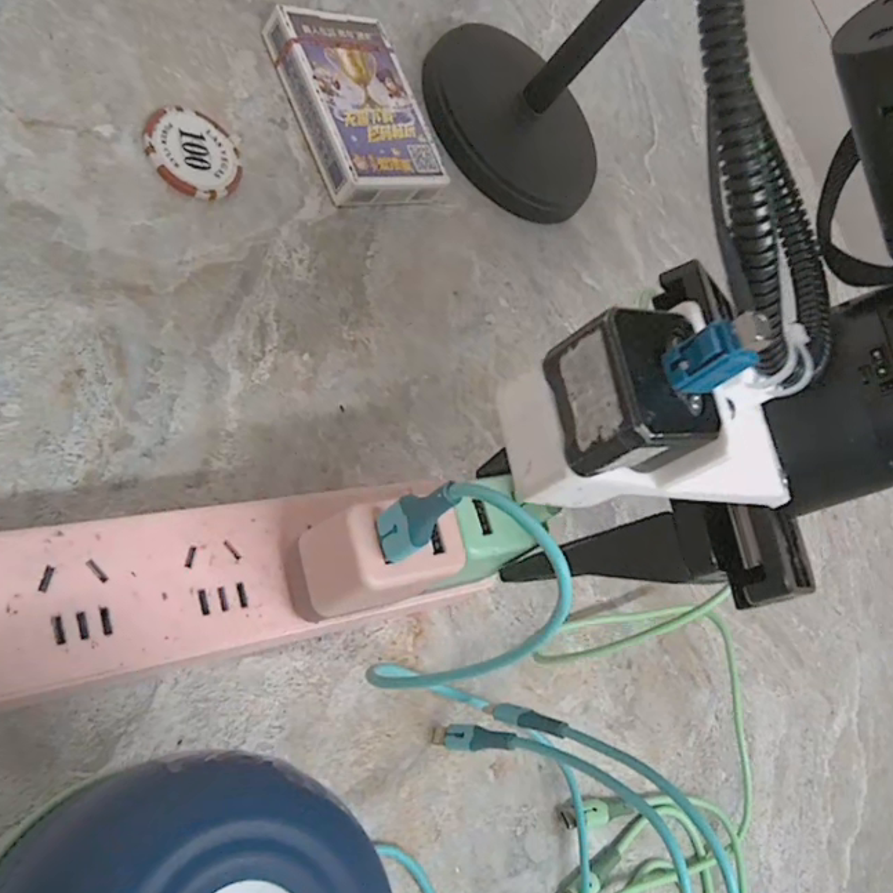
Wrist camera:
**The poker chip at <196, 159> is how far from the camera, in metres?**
0.374

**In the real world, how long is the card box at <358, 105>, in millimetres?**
93

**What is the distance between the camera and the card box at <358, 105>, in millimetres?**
423

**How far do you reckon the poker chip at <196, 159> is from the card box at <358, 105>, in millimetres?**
83

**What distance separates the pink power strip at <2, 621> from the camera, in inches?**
9.7

